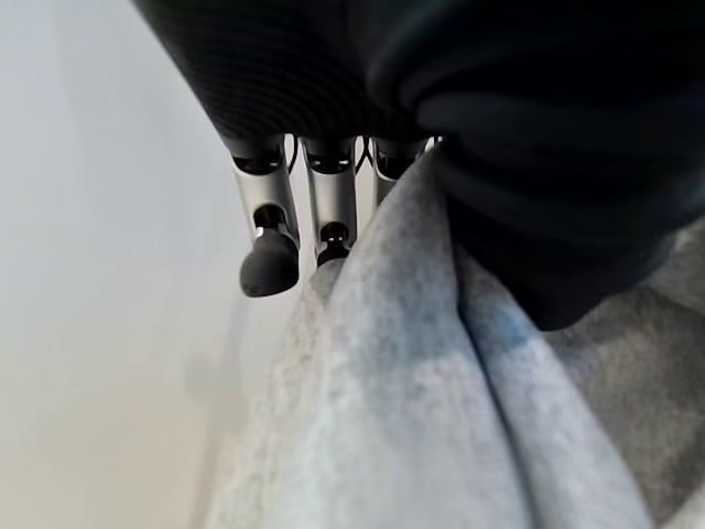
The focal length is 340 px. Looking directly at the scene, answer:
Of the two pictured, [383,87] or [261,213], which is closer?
[383,87]

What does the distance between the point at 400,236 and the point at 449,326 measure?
0.019 m

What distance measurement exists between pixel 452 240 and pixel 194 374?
180 millimetres

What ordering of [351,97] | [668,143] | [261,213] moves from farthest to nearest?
[261,213], [351,97], [668,143]

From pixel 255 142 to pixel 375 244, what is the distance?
0.183 ft

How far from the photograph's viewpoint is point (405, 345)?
0.185 feet

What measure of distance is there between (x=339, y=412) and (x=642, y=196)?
6.2cm

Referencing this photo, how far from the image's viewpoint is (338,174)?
129mm

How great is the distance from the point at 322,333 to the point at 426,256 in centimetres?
2.4

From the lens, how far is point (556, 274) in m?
0.076

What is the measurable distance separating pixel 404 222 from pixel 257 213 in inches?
3.07

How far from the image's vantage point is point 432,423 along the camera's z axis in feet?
0.169

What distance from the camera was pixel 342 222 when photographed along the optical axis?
0.458ft

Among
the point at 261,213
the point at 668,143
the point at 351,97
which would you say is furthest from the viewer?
the point at 261,213

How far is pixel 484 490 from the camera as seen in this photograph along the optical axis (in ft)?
0.157

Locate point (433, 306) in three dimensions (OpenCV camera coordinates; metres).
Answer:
(0.013, 0.004, 0.061)

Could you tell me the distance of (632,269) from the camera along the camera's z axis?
75mm

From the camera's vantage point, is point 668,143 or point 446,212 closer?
point 668,143

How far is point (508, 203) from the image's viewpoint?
0.066m

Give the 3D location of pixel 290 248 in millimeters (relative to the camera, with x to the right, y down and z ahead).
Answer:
(-26, -13, 126)

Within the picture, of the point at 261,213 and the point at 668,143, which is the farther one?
the point at 261,213

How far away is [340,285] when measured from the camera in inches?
2.54

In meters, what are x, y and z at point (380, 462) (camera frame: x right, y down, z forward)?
(0.003, 0.024, 0.047)
